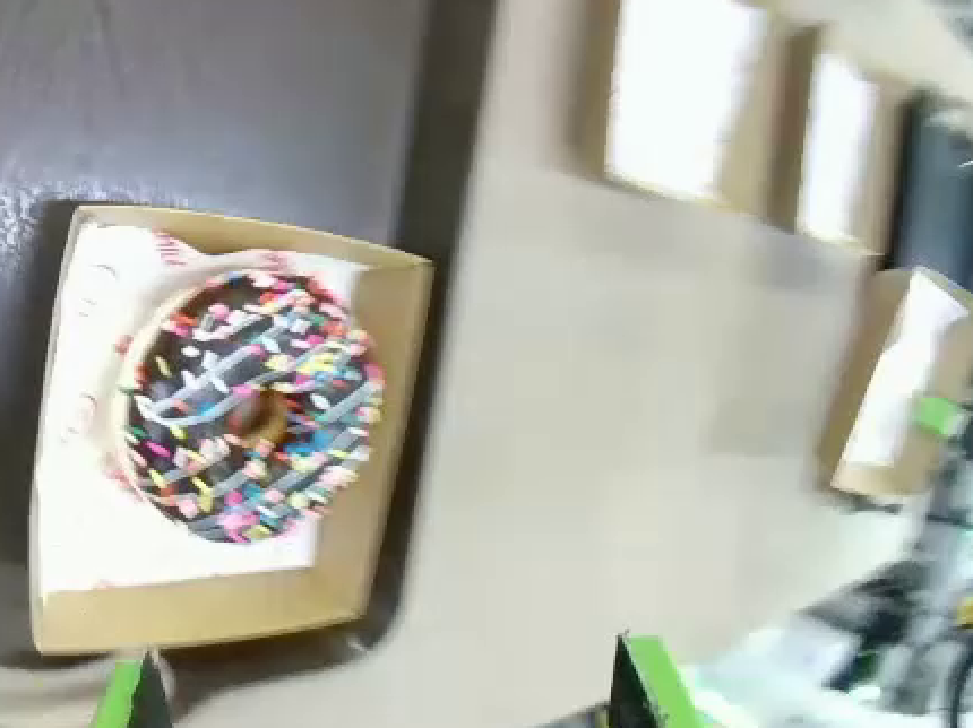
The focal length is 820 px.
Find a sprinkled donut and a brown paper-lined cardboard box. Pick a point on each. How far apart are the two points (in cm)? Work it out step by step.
Sprinkled donut: at (256, 385), depth: about 26.2 cm
Brown paper-lined cardboard box: at (906, 475), depth: about 50.0 cm
Gap in the image plane: about 40.5 cm
Depth gap = 50.0 - 26.2 = 23.8 cm
Straight-line distance = sqrt(gap in the image plane^2 + depth gap^2) = sqrt(40.5^2 + 23.8^2) = 47.0 cm
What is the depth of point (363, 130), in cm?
30.4
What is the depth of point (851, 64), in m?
0.517
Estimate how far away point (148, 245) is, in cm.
24.8
